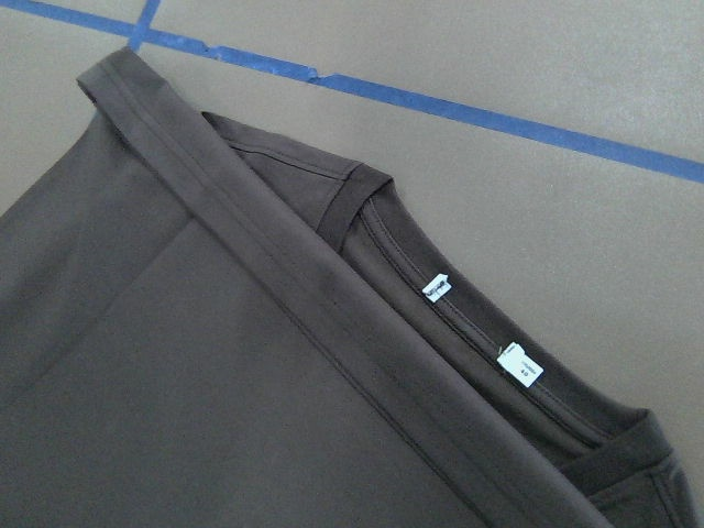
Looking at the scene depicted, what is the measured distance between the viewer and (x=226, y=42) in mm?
312

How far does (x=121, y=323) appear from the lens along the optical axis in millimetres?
286

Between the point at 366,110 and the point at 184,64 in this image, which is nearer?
the point at 366,110

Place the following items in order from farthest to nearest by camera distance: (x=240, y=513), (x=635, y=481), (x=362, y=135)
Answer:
(x=362, y=135) > (x=240, y=513) > (x=635, y=481)

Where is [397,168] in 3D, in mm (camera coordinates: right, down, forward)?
(24, -51, 278)

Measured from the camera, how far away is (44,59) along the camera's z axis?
33.4cm

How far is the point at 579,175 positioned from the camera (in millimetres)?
261

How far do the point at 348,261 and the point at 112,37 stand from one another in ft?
0.714

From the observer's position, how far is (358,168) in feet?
0.914

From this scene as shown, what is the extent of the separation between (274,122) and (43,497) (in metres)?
0.242

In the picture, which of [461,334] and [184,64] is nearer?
[461,334]

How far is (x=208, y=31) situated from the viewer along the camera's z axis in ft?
1.037

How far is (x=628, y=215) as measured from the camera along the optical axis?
0.253 metres

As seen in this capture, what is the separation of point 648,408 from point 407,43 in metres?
0.227

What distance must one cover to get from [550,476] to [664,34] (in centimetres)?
23.3

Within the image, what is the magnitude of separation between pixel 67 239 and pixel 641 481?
1.079 ft

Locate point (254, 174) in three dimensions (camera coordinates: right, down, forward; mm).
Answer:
(-56, -50, 286)

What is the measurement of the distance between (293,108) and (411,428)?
0.188m

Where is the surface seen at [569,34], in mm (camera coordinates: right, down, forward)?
(118, -124, 276)

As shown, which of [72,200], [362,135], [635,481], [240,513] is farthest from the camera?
[72,200]

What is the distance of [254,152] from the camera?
29.3cm

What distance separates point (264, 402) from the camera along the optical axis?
0.867 feet

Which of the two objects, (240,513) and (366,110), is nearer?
(240,513)
